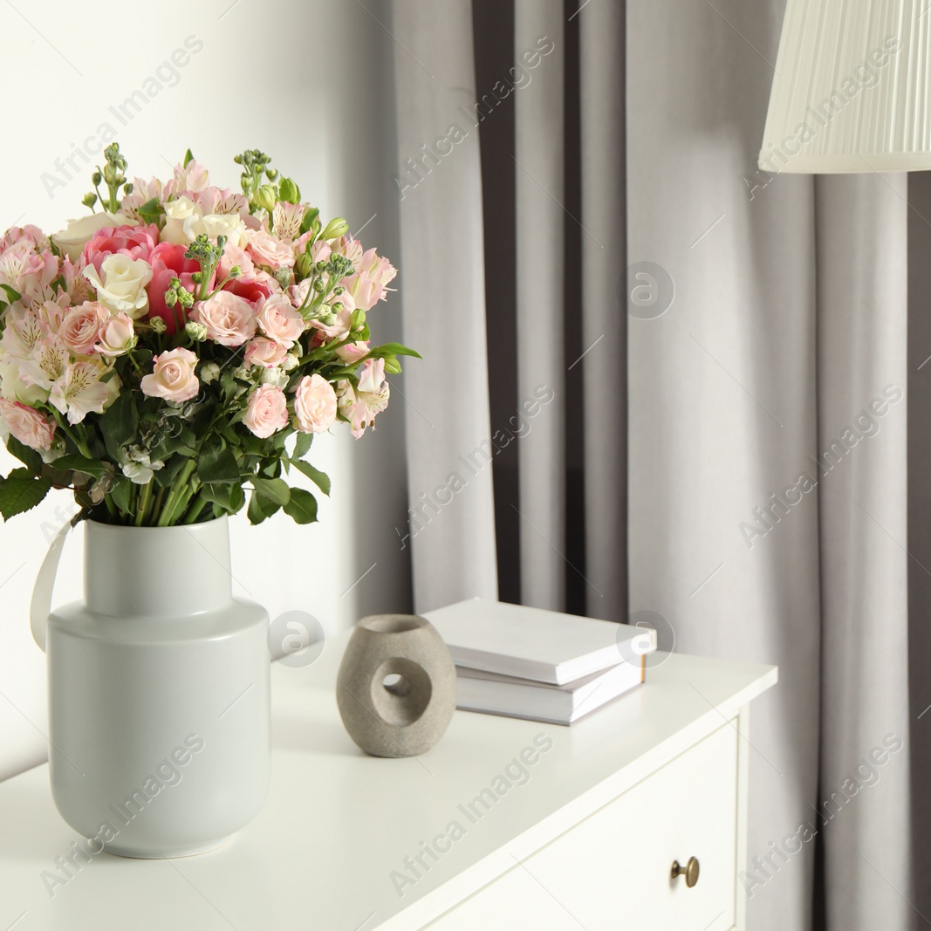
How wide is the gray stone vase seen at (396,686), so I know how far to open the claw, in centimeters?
8.9 centimeters
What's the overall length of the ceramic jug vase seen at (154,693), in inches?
8.5 inches
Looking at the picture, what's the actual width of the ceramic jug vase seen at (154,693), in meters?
0.142 meters
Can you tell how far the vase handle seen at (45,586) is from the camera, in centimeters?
124.3 centimeters
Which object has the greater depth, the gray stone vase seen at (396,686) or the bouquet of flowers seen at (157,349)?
The gray stone vase
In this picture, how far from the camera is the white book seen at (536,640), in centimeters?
148.7 centimeters
